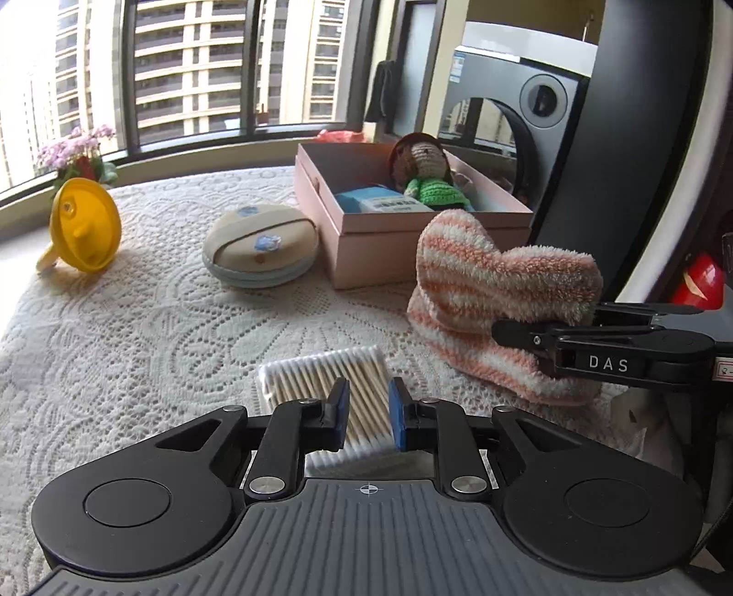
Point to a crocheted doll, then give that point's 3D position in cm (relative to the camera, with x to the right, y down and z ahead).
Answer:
(425, 172), at (6.6, -14.6, 36.4)

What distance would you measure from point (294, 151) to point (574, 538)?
2.10 metres

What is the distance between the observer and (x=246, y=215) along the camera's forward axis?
286 millimetres

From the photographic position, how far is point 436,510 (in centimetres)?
5.4

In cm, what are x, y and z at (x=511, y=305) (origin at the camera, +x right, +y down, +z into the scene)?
(8.8, 0.2, 19.7)

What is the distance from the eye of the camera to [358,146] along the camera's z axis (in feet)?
1.32

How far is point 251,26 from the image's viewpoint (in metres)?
1.31

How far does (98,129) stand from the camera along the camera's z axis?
1.09 meters

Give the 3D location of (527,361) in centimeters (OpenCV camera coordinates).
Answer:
(10.1, 3.7, 19.8)

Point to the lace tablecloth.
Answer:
[137, 329]

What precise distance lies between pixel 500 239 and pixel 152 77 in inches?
77.30

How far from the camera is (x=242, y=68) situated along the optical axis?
1476 millimetres

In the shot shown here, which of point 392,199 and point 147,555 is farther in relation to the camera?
point 392,199

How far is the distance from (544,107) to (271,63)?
151.0 centimetres

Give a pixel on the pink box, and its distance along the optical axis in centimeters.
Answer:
[389, 248], 27.4 centimeters

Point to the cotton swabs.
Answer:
[321, 371]

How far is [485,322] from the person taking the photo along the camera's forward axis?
0.21 metres

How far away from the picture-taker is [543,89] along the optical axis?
0.84 metres

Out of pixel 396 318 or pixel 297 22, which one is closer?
pixel 396 318

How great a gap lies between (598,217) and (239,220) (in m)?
1.01

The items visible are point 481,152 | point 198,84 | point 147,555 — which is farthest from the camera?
point 198,84
